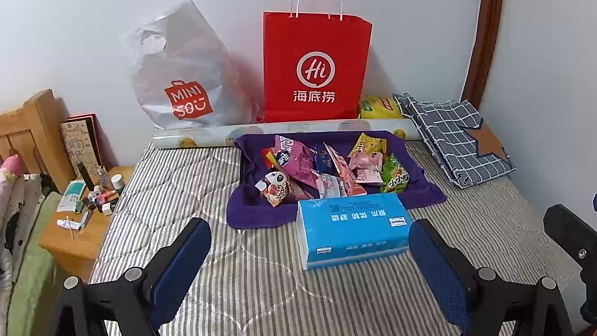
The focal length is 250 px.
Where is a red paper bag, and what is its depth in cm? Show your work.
Position in the image: (314, 70)
Opposite edges: (263, 62), (366, 62)
Size in pixels = 366 - 263 = 103 px
Actual size ≈ 22.5 cm
Depth = focal length * actual size / size in pixels = 250 * 22.5 / 103 = 54.6 cm
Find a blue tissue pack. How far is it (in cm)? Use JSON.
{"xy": [352, 229], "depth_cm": 31.4}
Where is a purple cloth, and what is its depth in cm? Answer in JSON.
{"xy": [253, 210], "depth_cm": 35.6}
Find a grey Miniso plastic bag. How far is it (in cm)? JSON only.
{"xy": [183, 78], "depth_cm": 44.8}
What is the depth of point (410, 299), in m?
0.282
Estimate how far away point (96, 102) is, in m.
0.579
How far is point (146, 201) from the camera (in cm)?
38.6
